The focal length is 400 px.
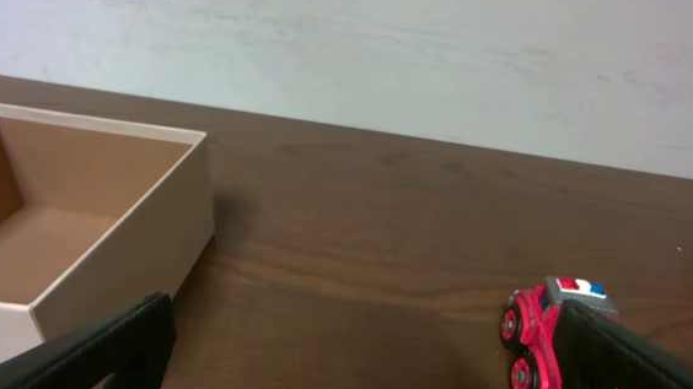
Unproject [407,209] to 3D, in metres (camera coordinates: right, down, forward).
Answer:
(0.068, 0.016, 0.441)

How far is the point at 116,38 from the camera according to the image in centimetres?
58.5

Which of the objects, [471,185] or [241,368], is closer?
[241,368]

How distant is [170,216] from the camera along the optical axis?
0.272 metres

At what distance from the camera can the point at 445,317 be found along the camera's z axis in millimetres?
317

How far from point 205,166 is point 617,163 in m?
0.581

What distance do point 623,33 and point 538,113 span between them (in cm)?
13.8

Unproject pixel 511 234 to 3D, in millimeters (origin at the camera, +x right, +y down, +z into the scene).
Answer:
(175, 43, 418)

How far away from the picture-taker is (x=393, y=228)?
0.408 meters

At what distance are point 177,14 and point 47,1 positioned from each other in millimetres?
196

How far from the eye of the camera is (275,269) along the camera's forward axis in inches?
13.50

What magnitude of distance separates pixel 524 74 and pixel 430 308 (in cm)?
37.4

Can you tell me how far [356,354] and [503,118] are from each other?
42.5 centimetres

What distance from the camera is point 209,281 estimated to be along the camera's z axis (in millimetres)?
325

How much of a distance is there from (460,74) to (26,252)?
0.516m

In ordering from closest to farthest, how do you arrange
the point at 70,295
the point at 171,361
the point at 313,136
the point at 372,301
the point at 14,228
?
the point at 70,295 < the point at 171,361 < the point at 372,301 < the point at 14,228 < the point at 313,136

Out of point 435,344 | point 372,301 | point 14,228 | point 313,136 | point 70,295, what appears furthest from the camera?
point 313,136

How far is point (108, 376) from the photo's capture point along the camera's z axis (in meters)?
0.077

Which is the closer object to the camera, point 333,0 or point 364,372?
point 364,372

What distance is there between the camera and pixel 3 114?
12.64 inches

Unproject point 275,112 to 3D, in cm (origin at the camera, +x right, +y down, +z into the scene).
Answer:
(-10.8, -12.6, 61.2)

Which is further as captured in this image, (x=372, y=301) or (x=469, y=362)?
(x=372, y=301)

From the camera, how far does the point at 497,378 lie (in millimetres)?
275
